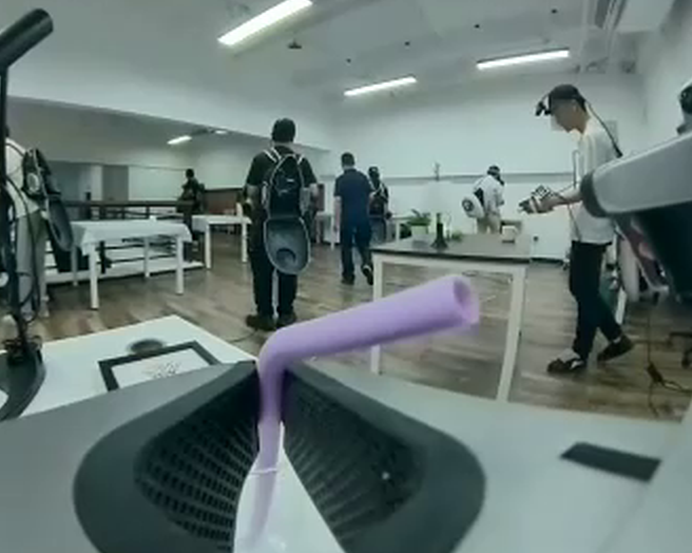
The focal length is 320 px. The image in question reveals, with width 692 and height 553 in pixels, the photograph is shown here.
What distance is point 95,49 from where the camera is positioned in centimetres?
236.1

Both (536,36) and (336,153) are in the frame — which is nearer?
(536,36)

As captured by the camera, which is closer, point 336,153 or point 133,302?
point 133,302

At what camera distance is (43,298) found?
72.20 inches

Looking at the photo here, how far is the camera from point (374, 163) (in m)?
5.861

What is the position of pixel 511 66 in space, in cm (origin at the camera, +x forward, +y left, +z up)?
(428.6, -279.8, 310.5)

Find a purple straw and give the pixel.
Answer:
(264, 433)

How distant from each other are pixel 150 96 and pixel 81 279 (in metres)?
2.511

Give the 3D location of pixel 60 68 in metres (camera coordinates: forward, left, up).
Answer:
(2.115, 3.114, 2.243)

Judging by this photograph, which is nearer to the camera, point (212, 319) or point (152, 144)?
point (212, 319)

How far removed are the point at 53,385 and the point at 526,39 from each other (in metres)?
5.707

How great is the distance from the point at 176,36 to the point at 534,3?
4.731 metres

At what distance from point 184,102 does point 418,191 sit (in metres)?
4.208

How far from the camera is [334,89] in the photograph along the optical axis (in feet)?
17.000

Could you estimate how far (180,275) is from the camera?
2.920m

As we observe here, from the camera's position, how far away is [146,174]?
13.439 ft

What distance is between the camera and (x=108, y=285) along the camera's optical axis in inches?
111.67

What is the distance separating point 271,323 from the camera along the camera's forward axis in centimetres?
237.0
